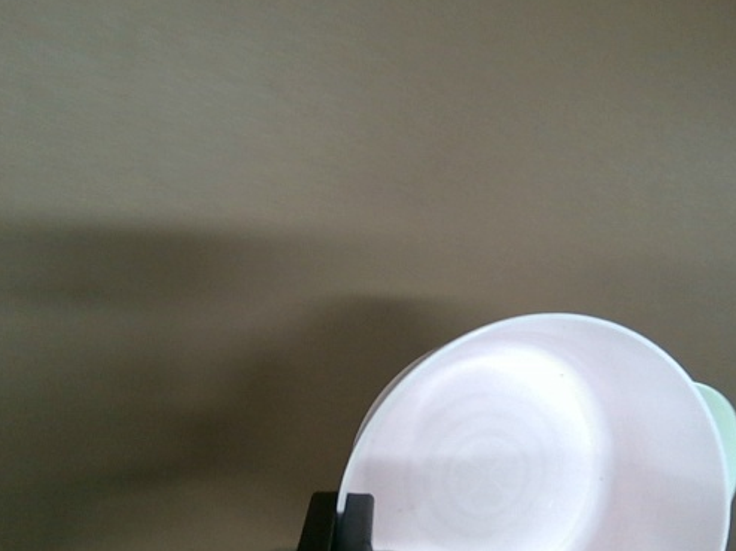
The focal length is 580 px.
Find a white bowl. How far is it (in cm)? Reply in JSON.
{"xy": [543, 457], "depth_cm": 20.0}
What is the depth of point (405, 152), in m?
0.252
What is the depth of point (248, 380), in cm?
25.1
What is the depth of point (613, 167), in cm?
29.3
